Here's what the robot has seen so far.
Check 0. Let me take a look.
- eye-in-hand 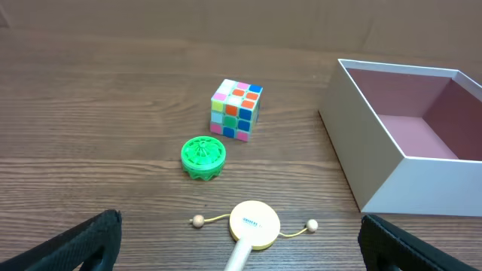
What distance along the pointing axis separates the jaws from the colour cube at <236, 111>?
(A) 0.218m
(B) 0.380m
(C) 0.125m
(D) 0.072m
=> (A)
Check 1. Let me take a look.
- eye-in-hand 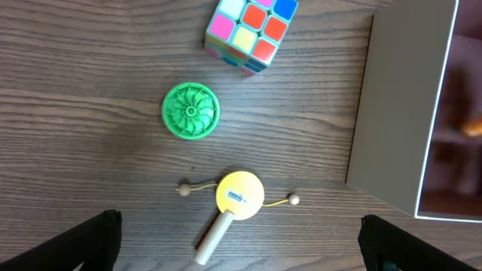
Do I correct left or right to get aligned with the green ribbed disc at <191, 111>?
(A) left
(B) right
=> (A)
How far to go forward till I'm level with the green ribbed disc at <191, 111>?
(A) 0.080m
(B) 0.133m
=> (B)
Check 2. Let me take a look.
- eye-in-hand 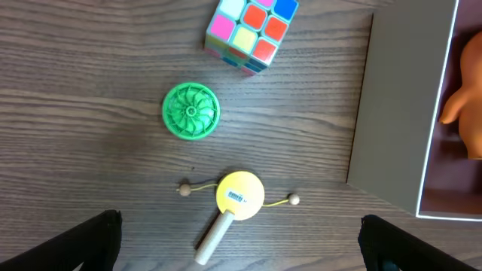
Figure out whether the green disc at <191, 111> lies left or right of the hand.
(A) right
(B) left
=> (B)
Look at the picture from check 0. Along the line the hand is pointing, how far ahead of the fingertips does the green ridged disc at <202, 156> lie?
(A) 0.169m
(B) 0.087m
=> (A)
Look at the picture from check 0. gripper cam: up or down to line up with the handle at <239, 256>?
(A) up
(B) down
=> (B)
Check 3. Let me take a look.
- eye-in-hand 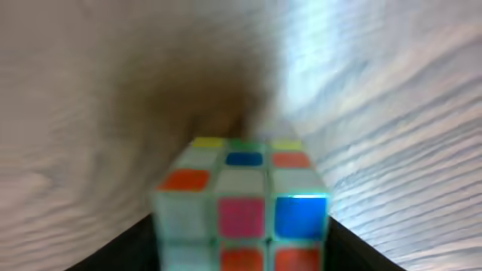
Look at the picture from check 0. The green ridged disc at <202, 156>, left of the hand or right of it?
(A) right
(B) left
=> (B)
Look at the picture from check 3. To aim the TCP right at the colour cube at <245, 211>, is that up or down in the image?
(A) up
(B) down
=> (A)
